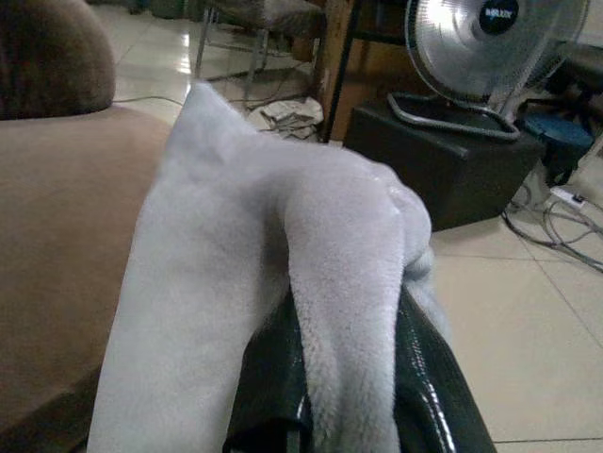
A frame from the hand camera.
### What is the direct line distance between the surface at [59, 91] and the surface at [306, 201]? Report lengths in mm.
Looks like 891 millimeters.

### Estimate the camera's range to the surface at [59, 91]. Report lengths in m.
Around 0.776 meters.

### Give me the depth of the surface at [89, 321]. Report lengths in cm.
About 44.7 centimeters.

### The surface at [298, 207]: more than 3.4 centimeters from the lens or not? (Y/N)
Y

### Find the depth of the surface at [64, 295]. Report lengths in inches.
Looks like 17.8 inches.

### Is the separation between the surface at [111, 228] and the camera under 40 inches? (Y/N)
Y

